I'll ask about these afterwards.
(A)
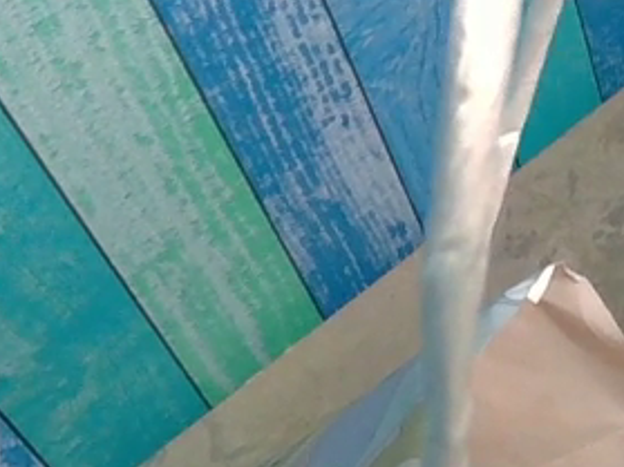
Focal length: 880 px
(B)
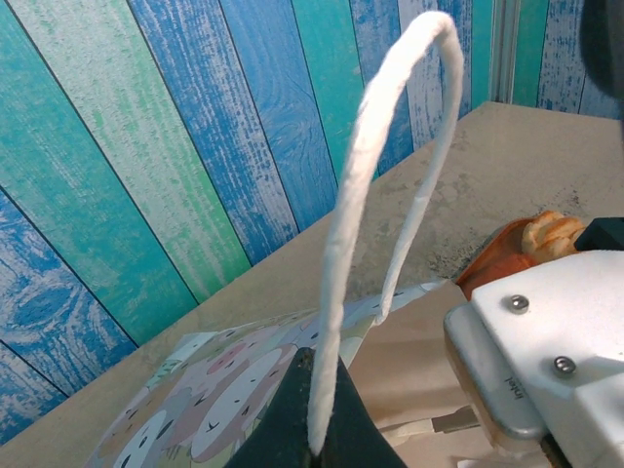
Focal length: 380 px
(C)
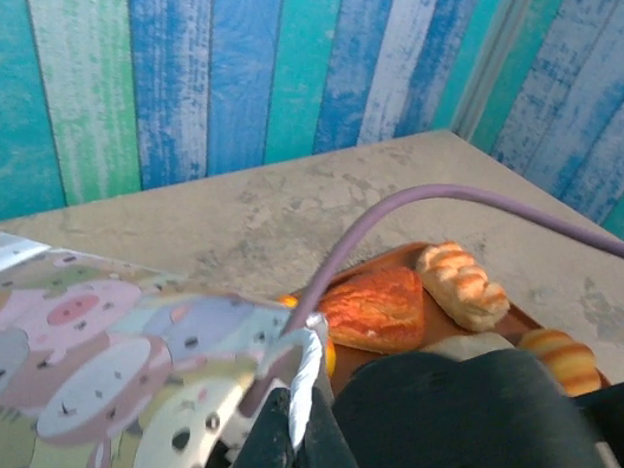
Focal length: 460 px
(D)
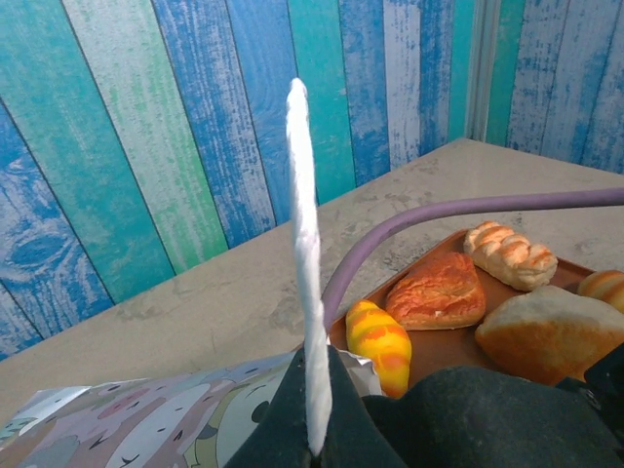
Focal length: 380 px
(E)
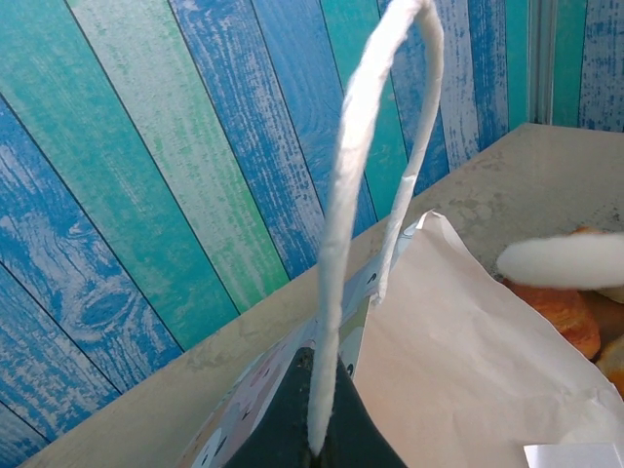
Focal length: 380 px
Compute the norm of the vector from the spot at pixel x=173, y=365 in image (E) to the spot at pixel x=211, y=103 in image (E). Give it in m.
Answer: 0.352 m.
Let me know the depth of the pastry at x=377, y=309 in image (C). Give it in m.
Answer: 0.452 m.
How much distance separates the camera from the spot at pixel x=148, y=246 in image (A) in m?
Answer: 0.526 m.
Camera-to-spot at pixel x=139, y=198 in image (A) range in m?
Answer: 0.514 m.
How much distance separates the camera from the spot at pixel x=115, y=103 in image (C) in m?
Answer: 0.524 m.
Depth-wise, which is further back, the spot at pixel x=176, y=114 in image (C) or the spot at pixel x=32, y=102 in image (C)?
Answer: The spot at pixel x=176, y=114 in image (C).
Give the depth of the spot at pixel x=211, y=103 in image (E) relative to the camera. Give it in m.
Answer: 0.470 m.
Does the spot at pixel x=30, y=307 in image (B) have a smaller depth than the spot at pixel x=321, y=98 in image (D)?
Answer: Yep.
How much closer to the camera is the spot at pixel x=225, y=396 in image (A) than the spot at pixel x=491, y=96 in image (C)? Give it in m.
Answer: 0.325 m.
